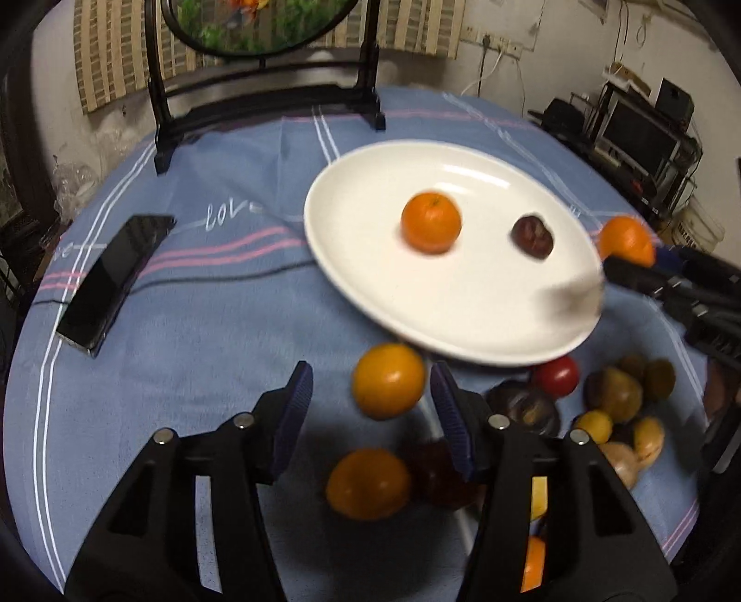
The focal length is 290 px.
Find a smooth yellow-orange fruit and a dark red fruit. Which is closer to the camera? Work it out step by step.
Smooth yellow-orange fruit: at (388, 381), depth ≈ 12.4 cm
Dark red fruit: at (433, 470), depth ≈ 10.3 cm
Compare the depths: 10.3 < 12.4
Closer to the camera: dark red fruit
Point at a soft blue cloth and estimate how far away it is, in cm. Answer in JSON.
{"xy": [195, 334], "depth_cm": 16.0}
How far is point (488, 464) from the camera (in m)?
0.062
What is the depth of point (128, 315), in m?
0.160
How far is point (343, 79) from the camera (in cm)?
84.2
